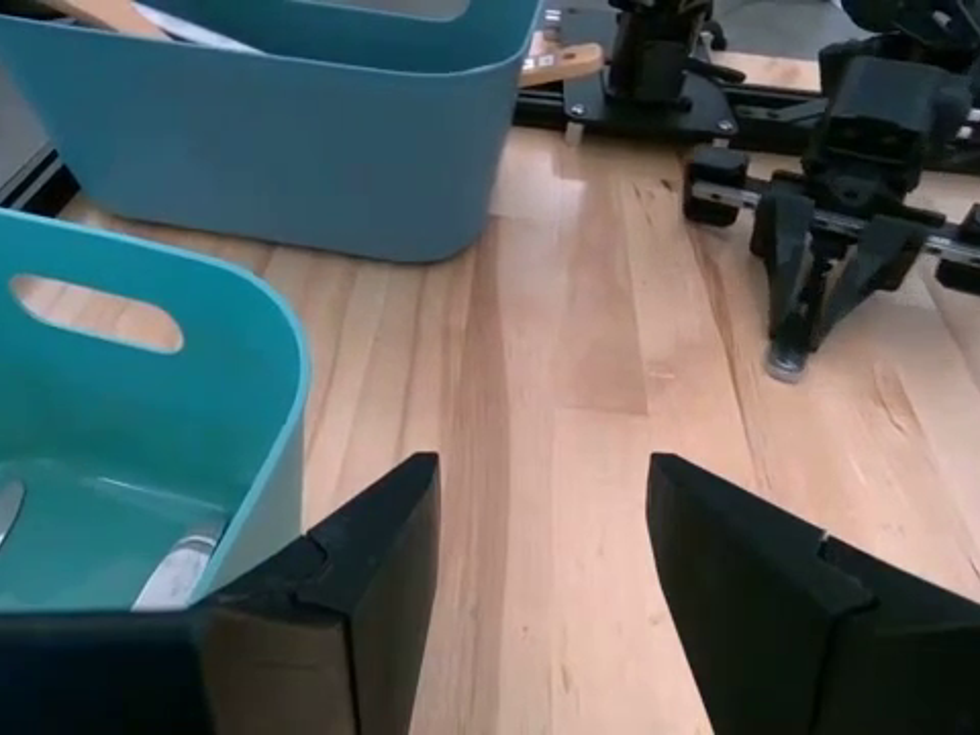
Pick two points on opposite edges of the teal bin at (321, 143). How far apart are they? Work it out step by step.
Actual size ≈ 23.1 cm
Edges: (47, 130), (505, 130)
Apparent size = 505 - 47 = 458 px
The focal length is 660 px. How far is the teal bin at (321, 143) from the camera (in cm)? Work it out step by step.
Depth = focal length * actual size / apparent size = 660 * 23.1 / 458 = 33.3 cm
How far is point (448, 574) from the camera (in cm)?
25.2
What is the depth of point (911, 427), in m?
0.321
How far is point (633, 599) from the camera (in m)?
0.251
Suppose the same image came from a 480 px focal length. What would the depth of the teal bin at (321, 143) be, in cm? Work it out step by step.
Depth = focal length * actual size / apparent size = 480 * 23.1 / 458 = 24.2 cm
